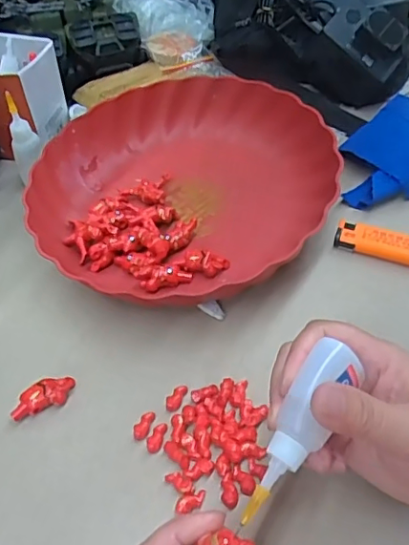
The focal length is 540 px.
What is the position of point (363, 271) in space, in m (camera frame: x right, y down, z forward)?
(0.120, -0.001, 0.409)

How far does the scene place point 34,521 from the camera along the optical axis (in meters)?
0.310

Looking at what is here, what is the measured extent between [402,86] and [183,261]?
0.328 metres

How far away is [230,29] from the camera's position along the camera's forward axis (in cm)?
53.5

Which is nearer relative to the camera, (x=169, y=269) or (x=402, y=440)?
(x=402, y=440)

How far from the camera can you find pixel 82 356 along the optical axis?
37.9 cm

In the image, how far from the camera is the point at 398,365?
0.269m

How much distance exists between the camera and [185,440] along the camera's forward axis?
1.082ft

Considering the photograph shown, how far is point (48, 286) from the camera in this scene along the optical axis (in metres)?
0.414

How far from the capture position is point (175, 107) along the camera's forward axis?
1.654 feet

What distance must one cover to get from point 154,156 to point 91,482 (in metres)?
0.297

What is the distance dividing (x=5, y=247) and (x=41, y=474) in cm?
19.3

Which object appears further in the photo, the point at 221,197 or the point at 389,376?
the point at 221,197

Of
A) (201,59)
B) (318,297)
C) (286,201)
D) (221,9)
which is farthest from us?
(221,9)

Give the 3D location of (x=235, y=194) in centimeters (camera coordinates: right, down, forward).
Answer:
(2.7, -6.9, 46.9)

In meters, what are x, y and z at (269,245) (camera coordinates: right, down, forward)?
(0.052, -0.022, 0.426)

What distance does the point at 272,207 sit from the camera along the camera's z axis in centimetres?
45.2

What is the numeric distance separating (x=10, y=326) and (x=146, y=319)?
0.104 metres

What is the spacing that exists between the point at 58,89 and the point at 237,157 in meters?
0.195

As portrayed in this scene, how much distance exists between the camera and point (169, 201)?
1.535 feet

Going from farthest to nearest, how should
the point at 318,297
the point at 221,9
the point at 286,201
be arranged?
the point at 221,9 → the point at 286,201 → the point at 318,297

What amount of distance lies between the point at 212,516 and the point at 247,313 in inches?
6.44

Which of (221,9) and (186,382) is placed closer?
(186,382)
